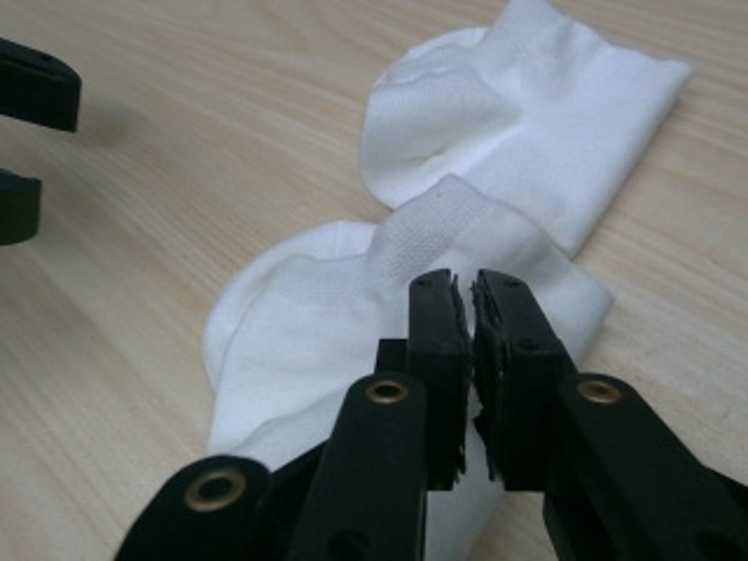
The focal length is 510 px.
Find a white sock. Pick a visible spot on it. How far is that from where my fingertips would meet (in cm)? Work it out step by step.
Where the fingertips would meet: at (460, 309), depth ≈ 11.2 cm
White sock: at (517, 106), depth ≈ 16.1 cm
Ahead = object depth - fingertip depth = 16.1 - 11.2 = 4.9 cm
Right of the fingertips ≈ 2.2 cm
Down from the fingertips ≈ -6.2 cm
Distance = √(ahead² + right² + down²) = √(4.9² + 2.2² + (-6.2)²) = 8.2 cm
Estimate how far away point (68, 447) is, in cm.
14.0
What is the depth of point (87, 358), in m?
0.154
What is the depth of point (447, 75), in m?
0.157
